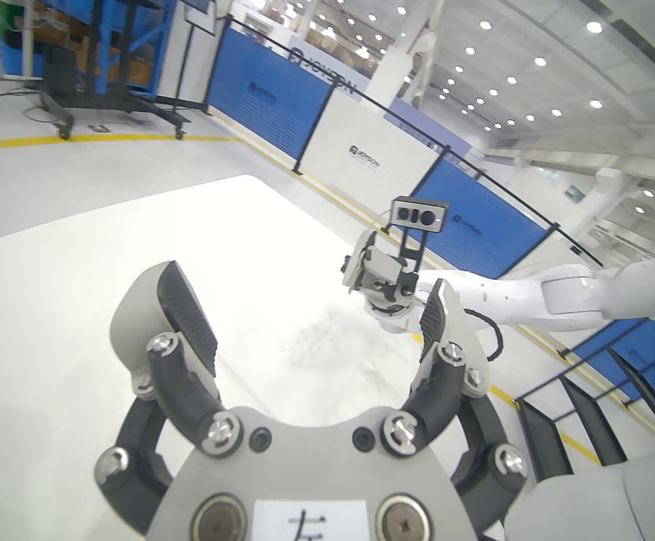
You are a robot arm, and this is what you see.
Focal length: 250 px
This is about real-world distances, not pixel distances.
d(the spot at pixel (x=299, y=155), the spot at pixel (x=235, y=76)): 1.22 m
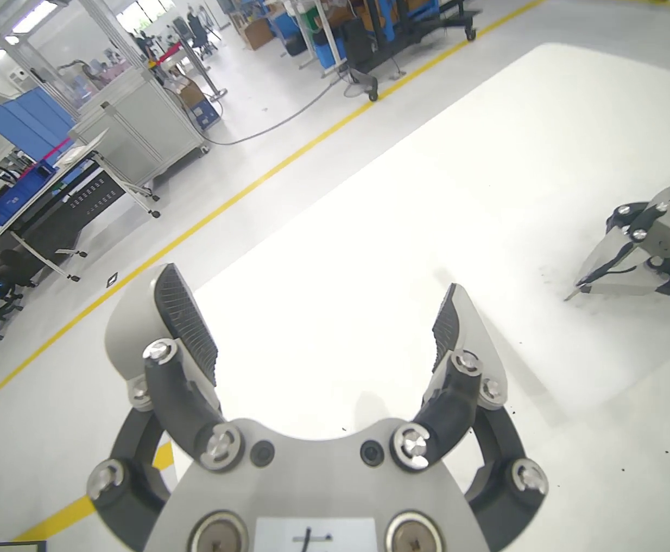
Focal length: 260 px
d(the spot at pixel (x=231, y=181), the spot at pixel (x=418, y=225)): 2.10 m
